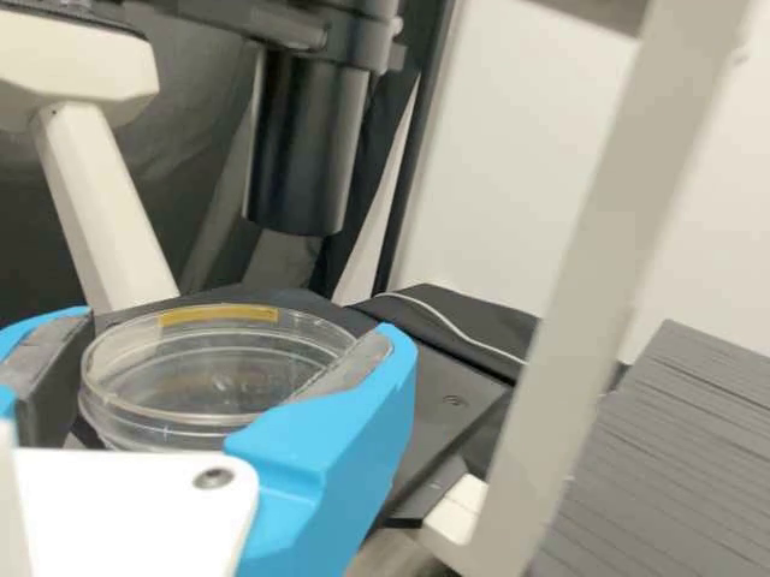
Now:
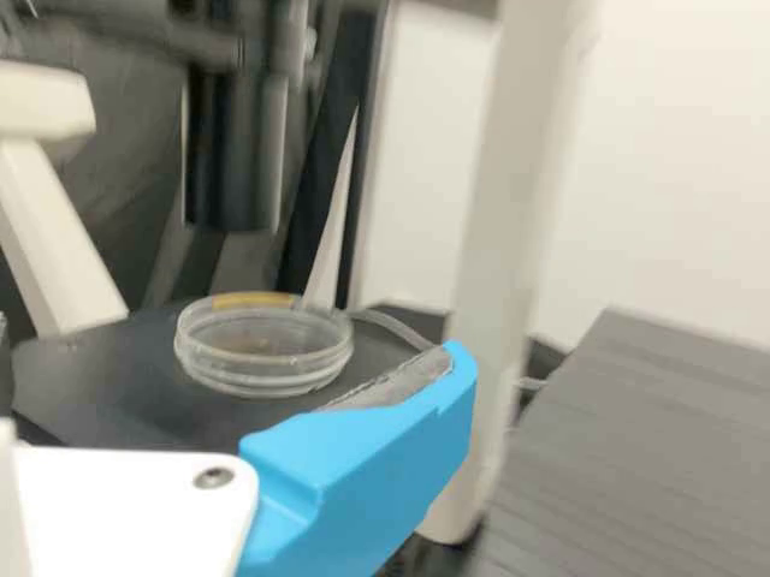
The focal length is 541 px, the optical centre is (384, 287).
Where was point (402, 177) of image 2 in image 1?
[456, 160]
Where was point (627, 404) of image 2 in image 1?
[688, 443]
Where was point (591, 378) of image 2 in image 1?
[649, 407]
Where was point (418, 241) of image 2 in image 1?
[466, 227]
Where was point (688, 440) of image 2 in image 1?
[753, 493]
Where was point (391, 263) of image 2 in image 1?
[436, 248]
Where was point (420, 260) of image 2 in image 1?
[466, 247]
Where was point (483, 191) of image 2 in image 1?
[590, 237]
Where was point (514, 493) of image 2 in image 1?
[569, 543]
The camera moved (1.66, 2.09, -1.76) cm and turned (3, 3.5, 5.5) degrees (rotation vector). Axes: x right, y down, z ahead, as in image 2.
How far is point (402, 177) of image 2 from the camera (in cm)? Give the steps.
In image 1: (456, 160)
Lens distortion: small
With the camera's turn undone = (456, 160) rotated by (-3, -3.5, -5.5) degrees = (411, 186)
Parallax in x = 411 − 402 = 9 px, too small to triangulate
Estimated depth ≈ 107.3 cm
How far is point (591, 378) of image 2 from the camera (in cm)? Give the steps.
In image 1: (649, 407)
Lens distortion: small
With the camera's turn undone = (649, 407) rotated by (-3, -3.5, -5.5) degrees = (623, 409)
Parallax in x = 623 − 591 = 32 px
Pixels from centre = 623 − 384 = 239 px
Depth = (focal length × move right − pixels from centre × move ahead) / parallax = (541 × 1.66 − 239 × (-1.76)) / 32 = (898.06 − (-420.64)) / 32 = 1318.7 / 32 = 41.2 cm
